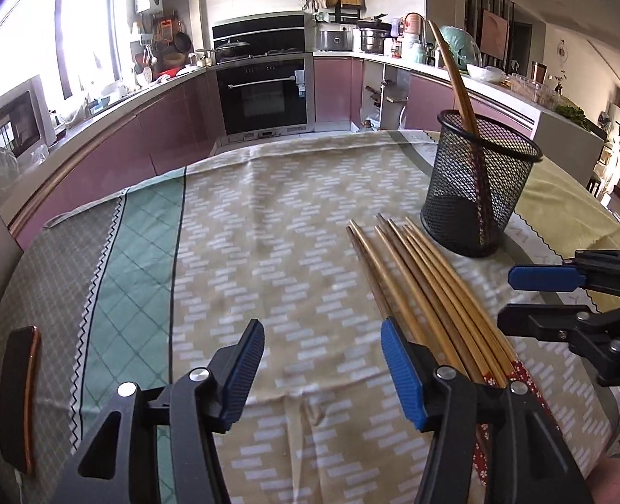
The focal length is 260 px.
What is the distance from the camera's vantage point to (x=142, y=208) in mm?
248

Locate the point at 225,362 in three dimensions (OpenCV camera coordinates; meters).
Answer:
(-0.031, 0.040, 0.086)

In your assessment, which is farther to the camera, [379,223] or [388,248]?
[379,223]

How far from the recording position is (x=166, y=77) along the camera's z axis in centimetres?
114.5

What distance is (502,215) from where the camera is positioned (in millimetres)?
159

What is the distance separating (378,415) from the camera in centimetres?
11.3

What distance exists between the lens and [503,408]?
2.10 inches

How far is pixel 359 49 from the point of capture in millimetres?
1746

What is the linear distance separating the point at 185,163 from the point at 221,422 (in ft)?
5.17

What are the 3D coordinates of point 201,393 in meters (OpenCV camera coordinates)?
(-0.035, 0.044, 0.069)

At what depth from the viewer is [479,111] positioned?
27.03 inches

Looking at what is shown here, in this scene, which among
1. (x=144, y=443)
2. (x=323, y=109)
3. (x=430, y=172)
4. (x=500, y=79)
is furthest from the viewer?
(x=323, y=109)

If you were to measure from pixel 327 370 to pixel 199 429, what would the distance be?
9.1 cm

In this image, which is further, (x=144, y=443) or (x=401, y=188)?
(x=401, y=188)

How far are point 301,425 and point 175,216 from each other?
0.22 meters

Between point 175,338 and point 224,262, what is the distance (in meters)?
0.07

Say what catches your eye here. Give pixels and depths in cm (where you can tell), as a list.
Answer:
- dark phone [21, 398]
- bench [278, 245]: 20.4 cm
- tan patterned cloth [257, 279]: 18.1 cm

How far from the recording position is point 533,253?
18.1cm
